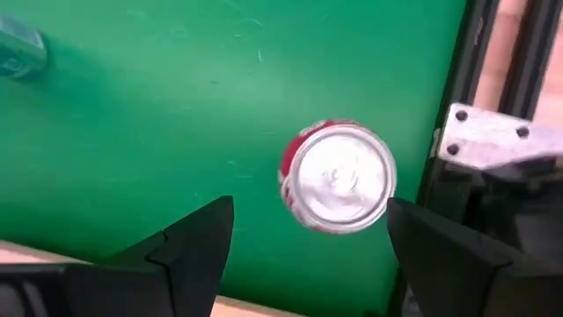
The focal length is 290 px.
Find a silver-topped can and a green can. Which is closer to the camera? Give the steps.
Silver-topped can: pixel (337, 172), depth ≈ 14.0 cm
Green can: pixel (22, 44), depth ≈ 24.2 cm
Comparison: 14.0 < 24.2
Closer: silver-topped can
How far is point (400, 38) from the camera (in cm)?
25.6
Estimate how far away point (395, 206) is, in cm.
9.9
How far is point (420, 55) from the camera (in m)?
0.256
